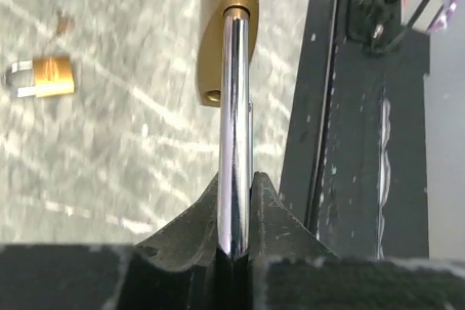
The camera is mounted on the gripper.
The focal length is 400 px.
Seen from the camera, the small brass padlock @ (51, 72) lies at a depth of 35.4 cm.
